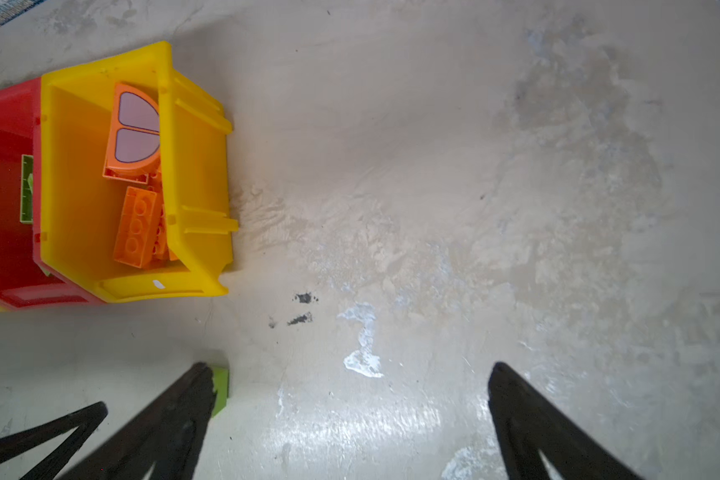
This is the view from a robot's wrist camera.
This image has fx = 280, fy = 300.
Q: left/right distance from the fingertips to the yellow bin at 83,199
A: 22.1 cm left
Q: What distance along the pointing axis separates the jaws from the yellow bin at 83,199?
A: ~16.1 cm
